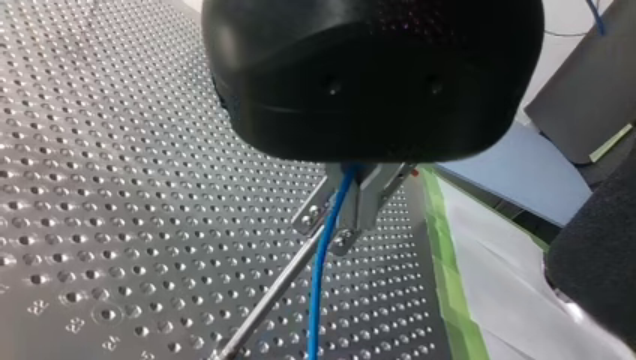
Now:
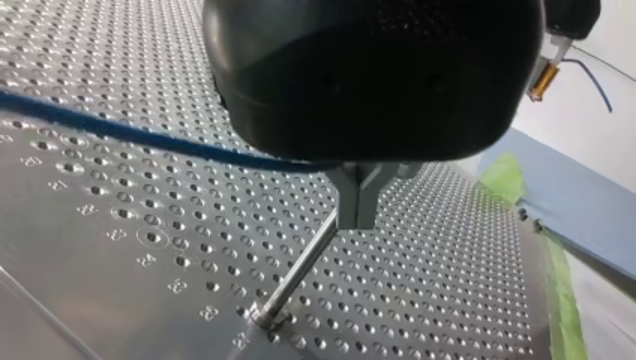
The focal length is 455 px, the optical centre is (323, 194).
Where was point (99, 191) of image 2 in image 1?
[40, 279]
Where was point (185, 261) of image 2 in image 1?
[143, 329]
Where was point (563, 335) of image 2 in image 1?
[444, 273]
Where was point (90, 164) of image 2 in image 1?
[19, 248]
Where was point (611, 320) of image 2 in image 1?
[476, 240]
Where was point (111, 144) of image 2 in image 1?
[29, 213]
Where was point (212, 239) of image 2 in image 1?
[158, 293]
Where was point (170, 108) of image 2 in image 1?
[67, 137]
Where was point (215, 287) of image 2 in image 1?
[176, 347]
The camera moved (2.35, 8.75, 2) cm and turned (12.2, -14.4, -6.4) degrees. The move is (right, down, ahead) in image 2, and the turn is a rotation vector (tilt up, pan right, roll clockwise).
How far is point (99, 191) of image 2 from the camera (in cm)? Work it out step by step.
Same point in image 1: (40, 279)
Lens distortion: small
With the camera's turn undone = (40, 279) rotated by (-12.2, 14.4, 6.4) degrees = (157, 344)
Parallax in y = 344 - 191 = 153 px
Pixels from centre = 344 - 194 = 150 px
Depth = (focal length * move down - pixels from centre * move ahead) / parallax = (455 * 8.75 - 150 * 2) / 153 = (3981.25 - 300) / 153 = 3681.25 / 153 = 24.1 cm
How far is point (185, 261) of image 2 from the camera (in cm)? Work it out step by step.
Same point in image 1: (143, 329)
Lens distortion: small
With the camera's turn undone = (143, 329) rotated by (-12.2, 14.4, 6.4) degrees = (237, 414)
Parallax in y = 414 - 261 = 153 px
Pixels from centre = 414 - 194 = 220 px
Depth = (focal length * move down - pixels from centre * move ahead) / parallax = (455 * 8.75 - 220 * 2) / 153 = (3981.25 - 440) / 153 = 3541.25 / 153 = 23.1 cm
